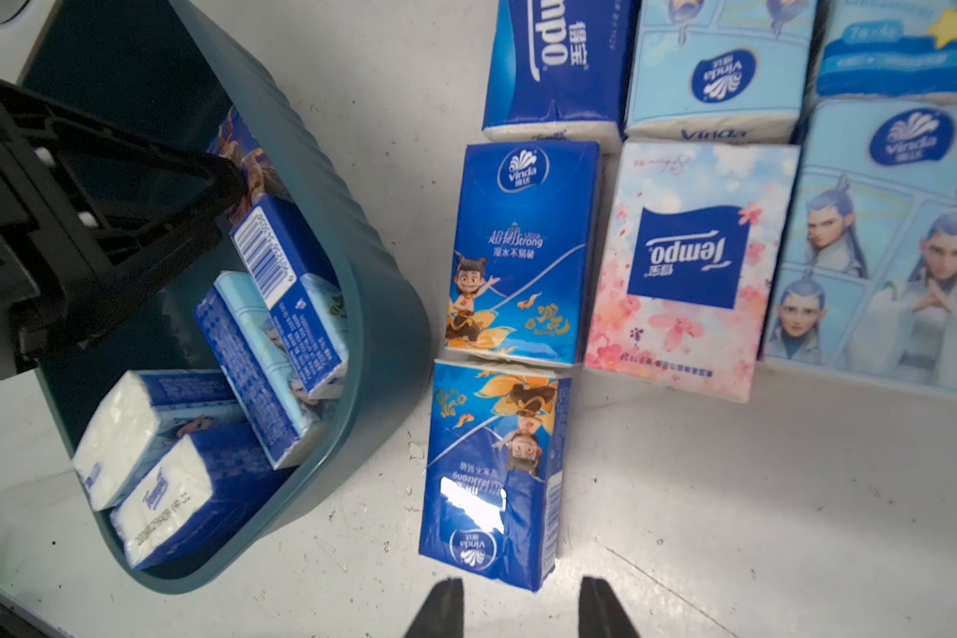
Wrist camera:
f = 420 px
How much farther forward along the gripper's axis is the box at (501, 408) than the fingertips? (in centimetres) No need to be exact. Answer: 7 centimetres
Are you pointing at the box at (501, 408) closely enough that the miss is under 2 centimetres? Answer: yep
